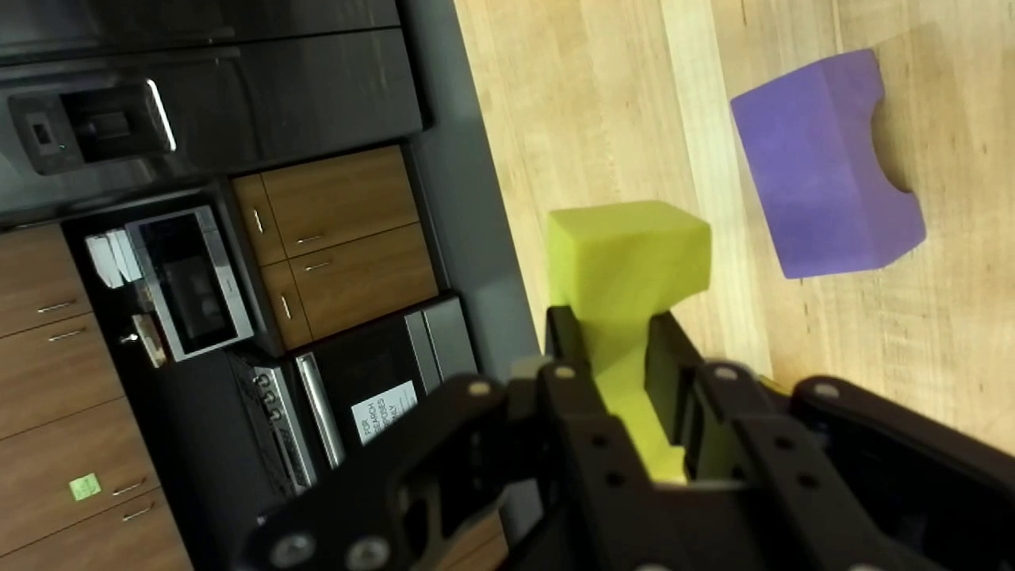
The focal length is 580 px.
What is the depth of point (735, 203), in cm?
29.0
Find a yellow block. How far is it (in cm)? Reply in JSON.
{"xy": [635, 246], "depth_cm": 15.3}
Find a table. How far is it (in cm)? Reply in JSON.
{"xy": [602, 94], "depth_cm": 33.8}
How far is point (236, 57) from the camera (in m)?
2.027
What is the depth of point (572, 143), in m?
0.371
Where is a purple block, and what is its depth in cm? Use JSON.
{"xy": [820, 170], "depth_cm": 21.1}
